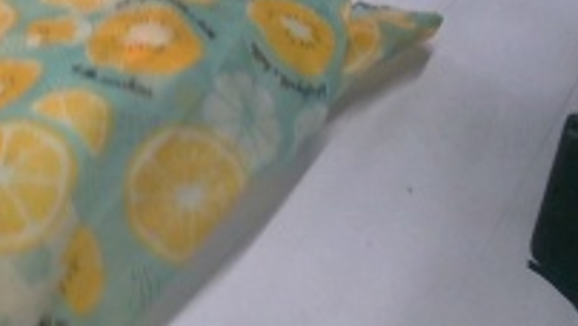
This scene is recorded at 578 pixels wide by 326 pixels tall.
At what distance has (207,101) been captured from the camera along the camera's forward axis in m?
0.245

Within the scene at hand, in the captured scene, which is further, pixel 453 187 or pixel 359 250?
pixel 453 187

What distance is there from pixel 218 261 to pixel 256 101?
7.1 centimetres

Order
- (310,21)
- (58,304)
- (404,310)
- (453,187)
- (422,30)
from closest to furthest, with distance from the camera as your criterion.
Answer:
(58,304)
(404,310)
(310,21)
(453,187)
(422,30)

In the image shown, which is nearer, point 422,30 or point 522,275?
point 522,275

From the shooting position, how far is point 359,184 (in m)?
0.322

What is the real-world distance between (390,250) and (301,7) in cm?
12.6

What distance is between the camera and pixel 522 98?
0.403 metres

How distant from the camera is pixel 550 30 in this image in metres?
0.462

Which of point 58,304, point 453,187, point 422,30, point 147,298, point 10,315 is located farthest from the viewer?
point 422,30

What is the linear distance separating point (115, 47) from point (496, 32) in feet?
0.952

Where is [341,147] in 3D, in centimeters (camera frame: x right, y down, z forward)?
(2.6, -0.8, 33.6)

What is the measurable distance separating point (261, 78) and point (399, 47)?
0.431 ft

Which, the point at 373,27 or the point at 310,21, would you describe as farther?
the point at 373,27

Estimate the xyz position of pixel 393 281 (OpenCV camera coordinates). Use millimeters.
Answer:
(46, 54, 292)

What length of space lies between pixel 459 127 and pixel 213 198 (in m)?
0.181

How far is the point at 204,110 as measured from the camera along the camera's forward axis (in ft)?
0.799

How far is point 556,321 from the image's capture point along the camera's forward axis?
305mm

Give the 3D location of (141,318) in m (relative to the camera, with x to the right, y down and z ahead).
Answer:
(-0.059, 0.063, 0.243)

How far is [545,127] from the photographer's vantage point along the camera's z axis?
1.285 feet

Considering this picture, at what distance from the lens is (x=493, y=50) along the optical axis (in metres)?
0.429

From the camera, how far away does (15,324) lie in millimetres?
178

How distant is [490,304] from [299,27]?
15.6cm
